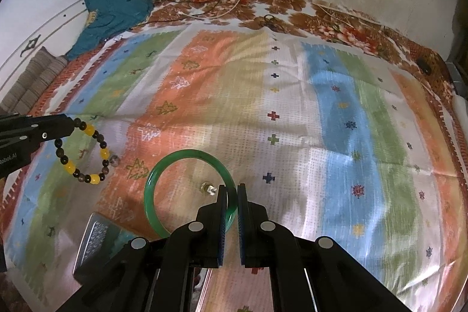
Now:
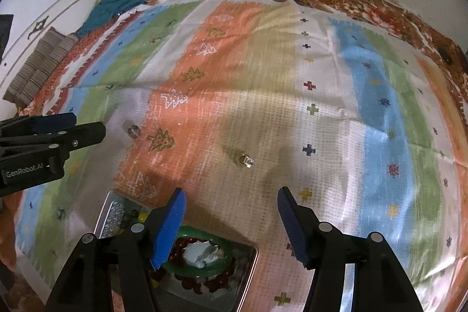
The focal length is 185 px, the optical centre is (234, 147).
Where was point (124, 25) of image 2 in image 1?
[109, 53]
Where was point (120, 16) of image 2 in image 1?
[106, 42]
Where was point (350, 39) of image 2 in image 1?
[321, 63]
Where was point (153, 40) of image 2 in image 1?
[134, 72]
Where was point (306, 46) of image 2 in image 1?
[275, 75]
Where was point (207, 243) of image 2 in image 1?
hidden
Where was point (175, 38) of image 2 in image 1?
[153, 70]
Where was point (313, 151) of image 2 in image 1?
[273, 179]
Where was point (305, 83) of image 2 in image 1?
[269, 114]
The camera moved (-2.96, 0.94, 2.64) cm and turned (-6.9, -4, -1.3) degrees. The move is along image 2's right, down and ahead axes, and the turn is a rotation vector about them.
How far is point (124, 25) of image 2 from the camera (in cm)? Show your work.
In image 1: (109, 53)
Lens distortion: too large to triangulate
Depth ≈ 42.5 cm
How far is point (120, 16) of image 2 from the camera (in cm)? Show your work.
In image 1: (106, 42)
Lens distortion: too large to triangulate
Depth ≈ 46.4 cm
